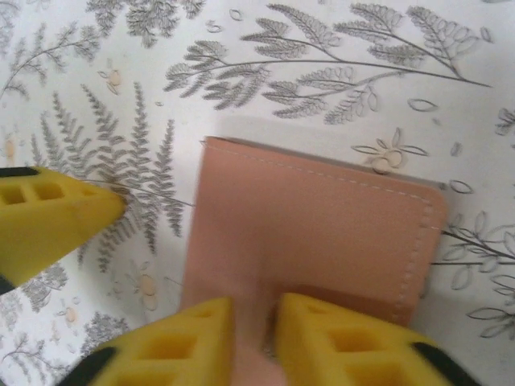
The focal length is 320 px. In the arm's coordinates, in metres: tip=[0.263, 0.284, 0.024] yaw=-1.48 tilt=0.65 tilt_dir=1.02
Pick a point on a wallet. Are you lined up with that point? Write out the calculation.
Wallet: at (286, 221)
Going straight down, the gripper lands at: (275, 303)
Error right in the image: about 0.003 m
Error up in the image: about 0.026 m
Image right, in the arm's axes = (cos(yaw), sin(yaw)) = (cos(-1.48), sin(-1.48)) = (0.091, -0.996)
Image up, in the arm's axes = (-sin(yaw), cos(yaw)) = (0.996, 0.091)
Move = error right * image right + error up * image up = 0.003 * (0.091, -0.996) + 0.026 * (0.996, 0.091) = (0.026, -0.001) m
Goal = tip + move = (0.263, 0.284) + (0.026, -0.001) = (0.289, 0.283) m
Distance to move = sqrt(0.026^2 + (-0.001)^2) = 0.026 m
Lined up (within 0.02 m)? 0.026 >= 0.02, so no
